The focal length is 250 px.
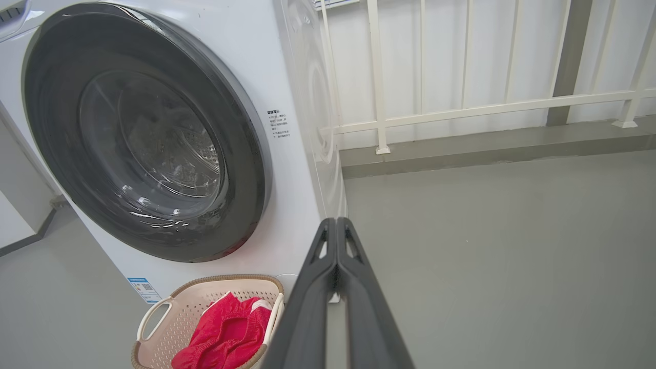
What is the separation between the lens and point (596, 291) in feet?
1.70

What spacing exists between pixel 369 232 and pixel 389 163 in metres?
0.49

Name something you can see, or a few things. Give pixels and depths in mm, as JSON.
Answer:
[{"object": "white railing", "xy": [460, 110], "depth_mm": 1178}]

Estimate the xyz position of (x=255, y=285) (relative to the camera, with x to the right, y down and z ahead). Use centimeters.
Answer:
(-16.1, 18.5, 57.9)

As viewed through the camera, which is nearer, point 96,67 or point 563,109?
point 96,67

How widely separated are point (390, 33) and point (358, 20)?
15.7 cm

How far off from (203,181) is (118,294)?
64.2cm

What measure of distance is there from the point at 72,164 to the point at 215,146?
1.070 ft

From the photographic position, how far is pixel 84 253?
114.2cm

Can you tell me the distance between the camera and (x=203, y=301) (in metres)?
0.62

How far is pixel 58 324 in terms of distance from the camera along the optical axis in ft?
2.45

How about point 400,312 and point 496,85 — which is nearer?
point 400,312

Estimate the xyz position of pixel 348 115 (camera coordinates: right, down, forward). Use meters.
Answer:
(0.115, -0.475, 1.323)

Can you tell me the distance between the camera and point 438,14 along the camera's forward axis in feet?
3.54

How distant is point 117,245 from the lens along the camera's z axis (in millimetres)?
609

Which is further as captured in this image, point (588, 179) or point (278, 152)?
point (588, 179)

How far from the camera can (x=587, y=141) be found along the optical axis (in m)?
1.04

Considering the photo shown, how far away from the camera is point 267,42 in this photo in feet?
1.14
